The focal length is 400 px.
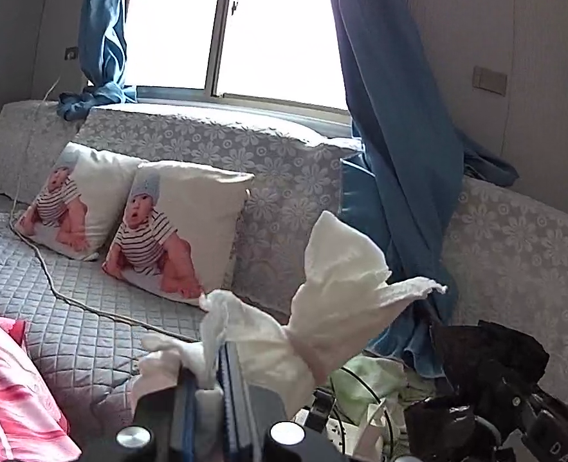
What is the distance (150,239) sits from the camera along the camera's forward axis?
39.72 inches

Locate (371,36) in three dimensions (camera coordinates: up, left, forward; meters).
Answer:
(0.522, -0.257, 0.966)

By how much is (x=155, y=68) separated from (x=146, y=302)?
54.78 inches

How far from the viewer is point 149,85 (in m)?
1.816

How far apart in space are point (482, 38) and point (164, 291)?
130.9 centimetres

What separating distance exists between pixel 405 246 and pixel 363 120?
0.335 meters

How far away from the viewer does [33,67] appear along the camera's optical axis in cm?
202.3

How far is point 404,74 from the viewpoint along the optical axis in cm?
99.5

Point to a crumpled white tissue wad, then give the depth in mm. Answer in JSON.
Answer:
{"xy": [327, 314], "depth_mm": 139}

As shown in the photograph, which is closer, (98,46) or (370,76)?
(370,76)

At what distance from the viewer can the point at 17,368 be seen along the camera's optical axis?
39.6 centimetres

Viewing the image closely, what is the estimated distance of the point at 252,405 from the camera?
0.093 metres

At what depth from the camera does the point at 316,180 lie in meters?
1.101

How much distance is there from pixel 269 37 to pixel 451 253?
1.224 meters

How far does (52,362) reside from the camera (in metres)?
0.588

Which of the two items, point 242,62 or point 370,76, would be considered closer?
point 370,76

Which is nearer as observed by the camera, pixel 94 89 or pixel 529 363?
pixel 529 363

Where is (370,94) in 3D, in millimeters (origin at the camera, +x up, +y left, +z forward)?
(339, -227, 937)
